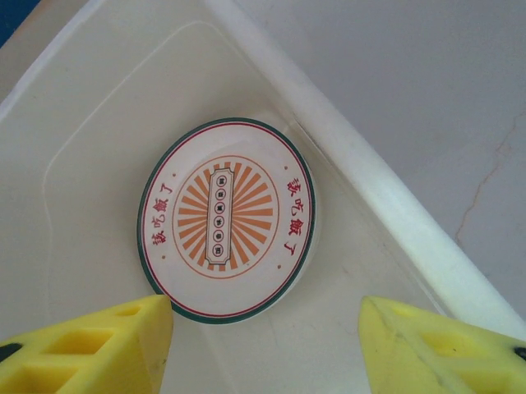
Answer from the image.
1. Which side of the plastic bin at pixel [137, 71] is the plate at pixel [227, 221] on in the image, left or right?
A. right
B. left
A. right
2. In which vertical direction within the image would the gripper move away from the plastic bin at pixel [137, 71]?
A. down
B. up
A. down
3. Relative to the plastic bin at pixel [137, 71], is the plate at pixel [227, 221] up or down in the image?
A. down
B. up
A. down
